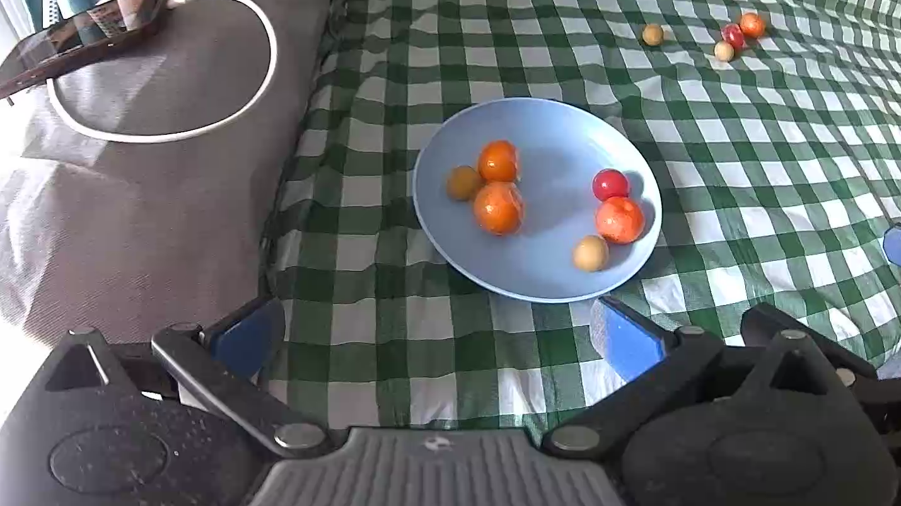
Input: Which half of the frame is the better place to drop a tool that must not touch the phone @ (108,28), left or right?
Output: Right.
Input: Where should a highlight box go to cover the phone, left or right?
Output: Left.
